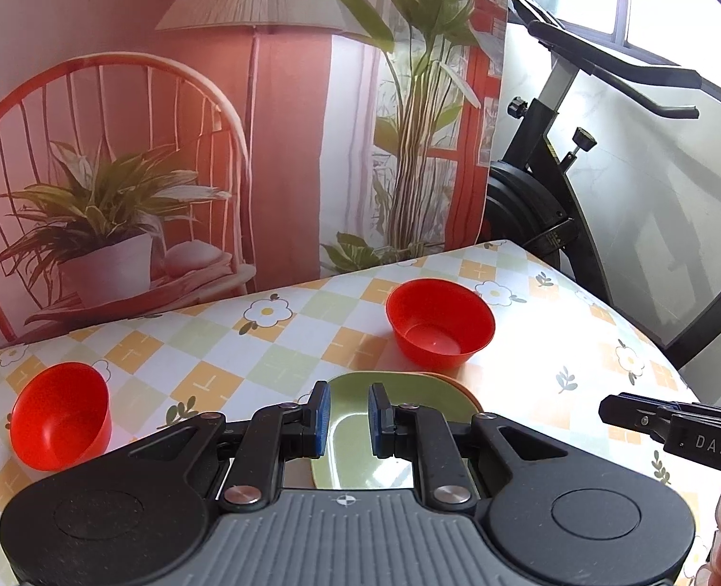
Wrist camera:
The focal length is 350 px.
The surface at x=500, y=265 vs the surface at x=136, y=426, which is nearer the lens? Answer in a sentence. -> The surface at x=136, y=426 is closest.
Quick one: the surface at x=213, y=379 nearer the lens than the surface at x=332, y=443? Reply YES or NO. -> NO
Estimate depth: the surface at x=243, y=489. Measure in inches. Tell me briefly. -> Approximately 2.3 in.
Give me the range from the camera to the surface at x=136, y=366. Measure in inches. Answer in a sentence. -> Its depth is about 13.0 in.
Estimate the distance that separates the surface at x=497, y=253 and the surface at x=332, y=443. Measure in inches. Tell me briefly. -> Estimated: 18.0 in.
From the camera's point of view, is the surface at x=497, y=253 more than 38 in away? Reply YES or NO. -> NO
